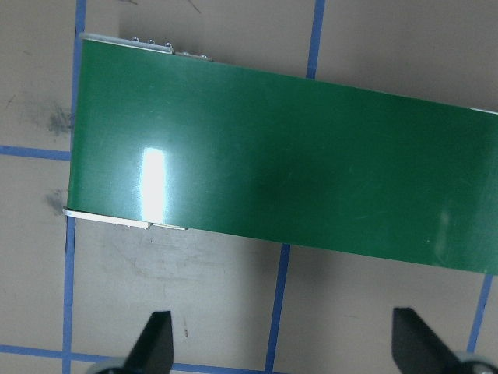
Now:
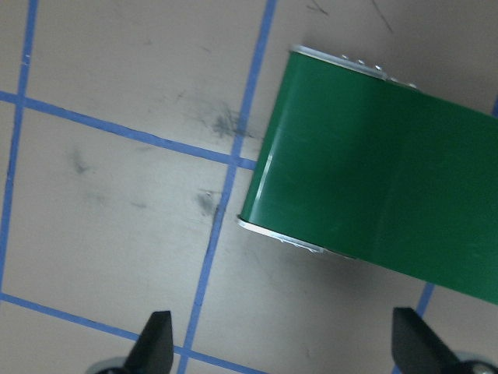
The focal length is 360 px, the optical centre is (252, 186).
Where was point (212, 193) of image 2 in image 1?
[59, 192]
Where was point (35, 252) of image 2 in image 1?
out of view
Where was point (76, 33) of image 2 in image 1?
out of view
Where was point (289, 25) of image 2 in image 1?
[102, 19]
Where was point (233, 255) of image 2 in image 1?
[93, 249]
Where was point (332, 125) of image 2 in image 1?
[135, 104]
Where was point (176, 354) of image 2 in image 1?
[57, 359]
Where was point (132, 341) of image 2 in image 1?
[9, 353]
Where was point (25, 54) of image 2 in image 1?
out of view
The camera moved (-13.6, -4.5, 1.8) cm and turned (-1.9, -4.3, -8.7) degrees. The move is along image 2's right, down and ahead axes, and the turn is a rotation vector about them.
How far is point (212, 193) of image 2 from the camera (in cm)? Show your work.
In image 1: (59, 192)
Lens distortion: small
Without the rotation = (59, 192) rotated by (1.9, 4.3, 8.7) degrees = (94, 154)
Disparity in x = 94 − 212 = -118 px
Pixels from centre = 94 − 252 = -158 px
Depth = (focal length × move right − pixels from centre × move ahead) ÷ disparity = (360 × (-13.6) − (-158) × 1.8) ÷ (-118) = (-4896 − (-284.4)) ÷ (-118) = -4611.6 ÷ (-118) = 39.1 cm
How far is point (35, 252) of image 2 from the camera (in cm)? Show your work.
In image 1: out of view, so can't triangulate
Depth ≈ 42.4 cm
